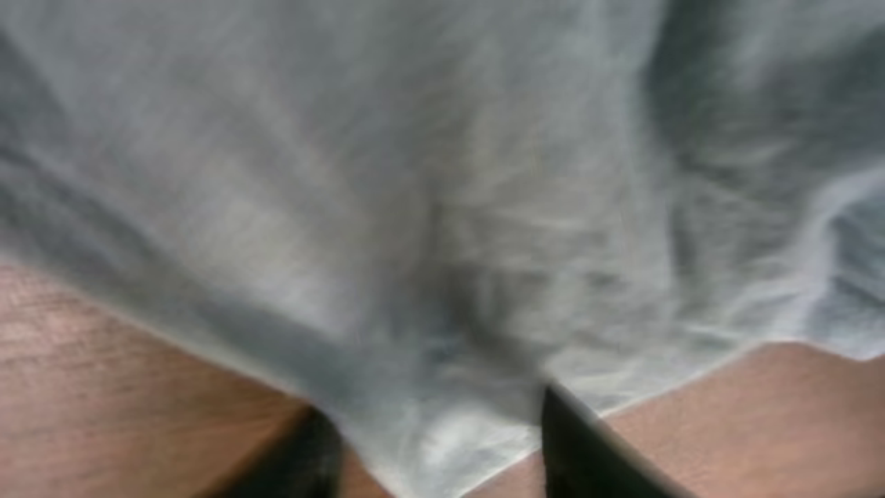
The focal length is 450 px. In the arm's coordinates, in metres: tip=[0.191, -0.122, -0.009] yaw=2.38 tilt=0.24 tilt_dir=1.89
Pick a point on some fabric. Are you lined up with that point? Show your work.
Fabric: at (429, 202)
Going straight down, the gripper lands at: (435, 389)
Error right in the picture ~ 0.000 m
Error up in the picture ~ 0.045 m
Picture right, in the arm's axes = (cos(yaw), sin(yaw)) = (cos(2.38), sin(2.38)) = (-0.724, 0.690)
Picture up, in the arm's axes = (-sin(yaw), cos(yaw)) = (-0.690, -0.724)
Move = error right * picture right + error up * picture up = 0.000 * (-0.724, 0.690) + 0.045 * (-0.690, -0.724) = (-0.031, -0.033) m
New position = tip + move = (0.191, -0.122) + (-0.031, -0.033) = (0.160, -0.155) m
Length of the move = sqrt((-0.031)**2 + (-0.033)**2) = 0.045 m
Lined up (within 0.02 m)? 0.045 >= 0.02, so no
